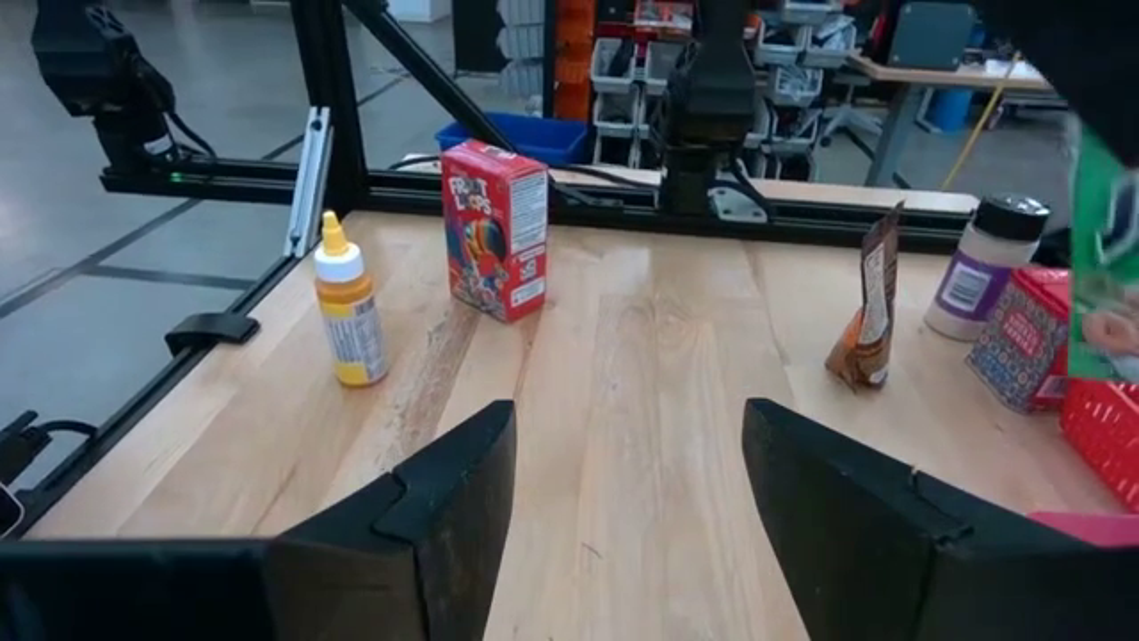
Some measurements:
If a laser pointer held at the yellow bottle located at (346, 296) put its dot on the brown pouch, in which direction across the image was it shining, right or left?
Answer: right
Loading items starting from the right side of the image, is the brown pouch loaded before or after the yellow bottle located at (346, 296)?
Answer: before
